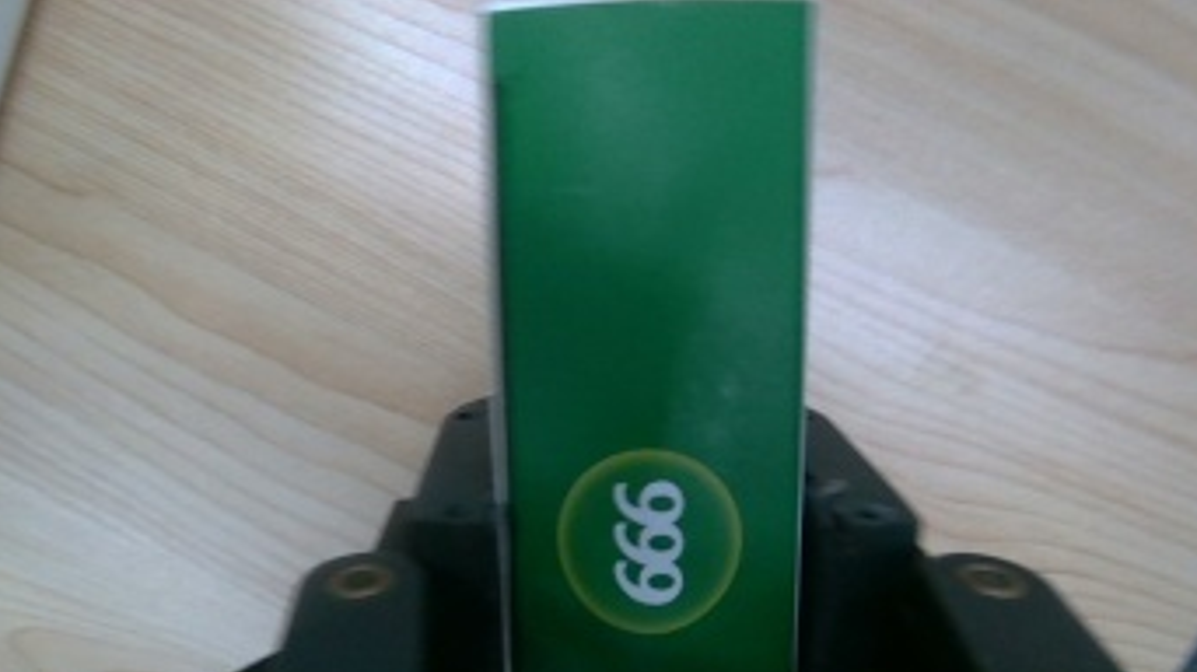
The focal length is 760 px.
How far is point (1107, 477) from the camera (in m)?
0.21
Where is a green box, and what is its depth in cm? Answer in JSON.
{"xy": [649, 92], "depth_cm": 7.1}
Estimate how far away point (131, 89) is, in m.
0.20
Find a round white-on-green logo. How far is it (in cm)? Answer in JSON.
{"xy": [649, 516], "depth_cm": 7.7}
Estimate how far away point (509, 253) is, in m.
0.07
